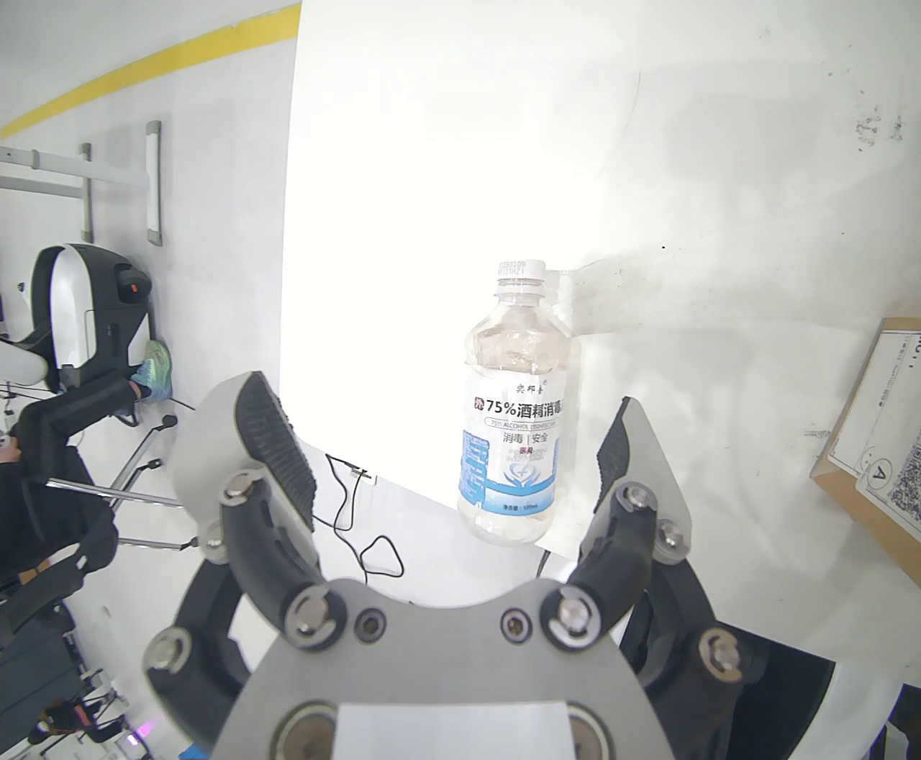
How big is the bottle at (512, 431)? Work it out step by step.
Real size ~ 17.3 cm
Edges: (506, 544), (522, 260)
Apparent size = sqrt((522 - 506)**2 + (544 - 260)**2) = 284 px
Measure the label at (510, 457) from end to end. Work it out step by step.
Real size ~ 8.9 cm
Edges: (507, 514), (515, 372)
Apparent size = sqrt((515 - 507)**2 + (514 - 372)**2) = 142 px
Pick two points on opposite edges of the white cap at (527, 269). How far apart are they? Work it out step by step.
Real size ~ 2.7 cm
Edges: (499, 268), (545, 271)
Apparent size = sqrt((545 - 499)**2 + (271 - 268)**2) = 46 px
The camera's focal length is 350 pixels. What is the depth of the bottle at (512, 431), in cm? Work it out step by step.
Depth = focal length * real size / apparent size = 350 * 17.3 / 284 = 21.3 cm
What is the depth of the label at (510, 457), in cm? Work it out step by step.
Depth = focal length * real size / apparent size = 350 * 8.9 / 142 = 21.9 cm
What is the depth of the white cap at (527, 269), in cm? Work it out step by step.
Depth = focal length * real size / apparent size = 350 * 2.7 / 46 = 20.5 cm
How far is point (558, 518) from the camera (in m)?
0.264
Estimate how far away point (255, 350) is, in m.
1.256
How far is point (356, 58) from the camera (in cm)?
25.9
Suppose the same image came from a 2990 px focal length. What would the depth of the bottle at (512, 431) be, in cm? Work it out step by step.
Depth = focal length * real size / apparent size = 2990 * 17.3 / 284 = 182.1 cm
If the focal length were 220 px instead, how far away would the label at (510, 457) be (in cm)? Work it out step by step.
Depth = focal length * real size / apparent size = 220 * 8.9 / 142 = 13.8 cm
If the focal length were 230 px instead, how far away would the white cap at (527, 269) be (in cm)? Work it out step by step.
Depth = focal length * real size / apparent size = 230 * 2.7 / 46 = 13.5 cm
